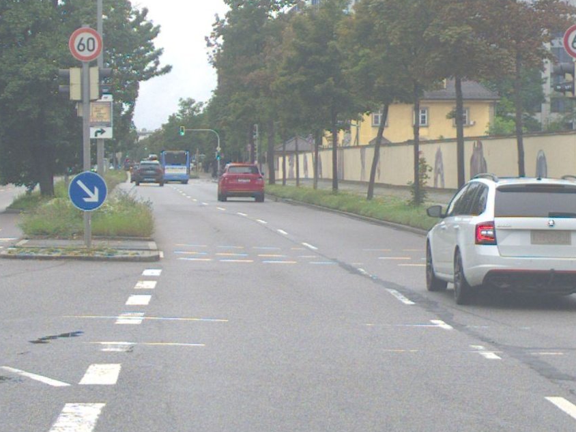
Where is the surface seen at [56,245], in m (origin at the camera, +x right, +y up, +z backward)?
(-4.01, -0.51, -40.53)

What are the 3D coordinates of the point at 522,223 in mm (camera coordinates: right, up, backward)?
(2457, -81, -24575)

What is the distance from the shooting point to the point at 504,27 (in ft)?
147

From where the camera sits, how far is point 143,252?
35.7 m

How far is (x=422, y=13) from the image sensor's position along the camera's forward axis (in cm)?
5372

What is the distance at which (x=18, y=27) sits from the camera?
7121 cm

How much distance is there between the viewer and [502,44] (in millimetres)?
51646

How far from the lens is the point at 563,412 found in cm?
1475

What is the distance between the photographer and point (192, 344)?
19.6 m

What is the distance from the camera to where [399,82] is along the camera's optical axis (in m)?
74.2

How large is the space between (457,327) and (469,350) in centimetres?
292

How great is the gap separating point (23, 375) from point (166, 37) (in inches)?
2293

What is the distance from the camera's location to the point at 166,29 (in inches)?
2953

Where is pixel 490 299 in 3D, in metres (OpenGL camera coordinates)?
(2.18, -0.90, -25.28)
